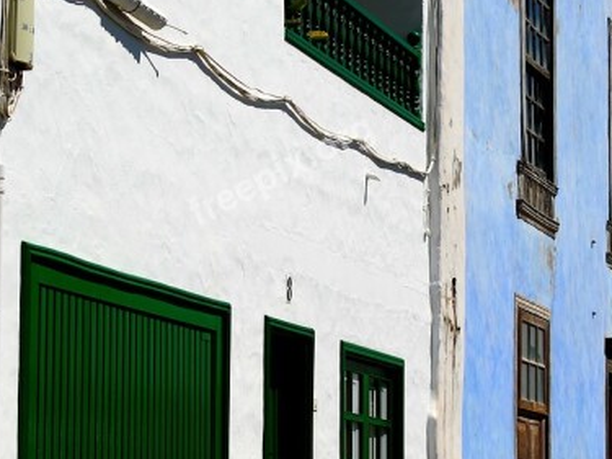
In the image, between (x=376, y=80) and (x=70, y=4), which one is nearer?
(x=70, y=4)

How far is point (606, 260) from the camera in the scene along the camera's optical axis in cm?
1669

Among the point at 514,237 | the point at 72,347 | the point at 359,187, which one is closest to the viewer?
the point at 72,347

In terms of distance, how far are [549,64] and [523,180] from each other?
1347 mm

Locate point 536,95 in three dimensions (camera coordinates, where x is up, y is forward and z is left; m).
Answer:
(1.06, 14.96, -1.82)

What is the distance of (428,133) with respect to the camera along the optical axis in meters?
12.6

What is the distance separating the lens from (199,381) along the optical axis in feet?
30.3

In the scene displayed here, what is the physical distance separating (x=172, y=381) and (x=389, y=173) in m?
3.31

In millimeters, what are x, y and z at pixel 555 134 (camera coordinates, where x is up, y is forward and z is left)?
(757, 15157, -1998)

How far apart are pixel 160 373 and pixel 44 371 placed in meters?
1.13

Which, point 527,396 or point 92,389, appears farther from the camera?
point 527,396

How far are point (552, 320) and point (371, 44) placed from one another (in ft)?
13.0

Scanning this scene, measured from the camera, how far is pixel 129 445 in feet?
28.0

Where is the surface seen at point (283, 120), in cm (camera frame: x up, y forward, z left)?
(60, 1038, 13)

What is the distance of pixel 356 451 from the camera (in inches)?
450

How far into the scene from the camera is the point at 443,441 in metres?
12.4

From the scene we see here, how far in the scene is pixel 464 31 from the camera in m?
13.1

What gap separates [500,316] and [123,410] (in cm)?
561

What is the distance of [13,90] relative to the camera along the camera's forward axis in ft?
24.9

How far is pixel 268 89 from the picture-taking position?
10.2 metres

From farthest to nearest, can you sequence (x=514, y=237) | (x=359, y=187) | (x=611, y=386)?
(x=611, y=386)
(x=514, y=237)
(x=359, y=187)

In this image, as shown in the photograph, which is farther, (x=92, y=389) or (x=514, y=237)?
(x=514, y=237)

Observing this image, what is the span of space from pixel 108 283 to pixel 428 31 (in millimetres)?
4833
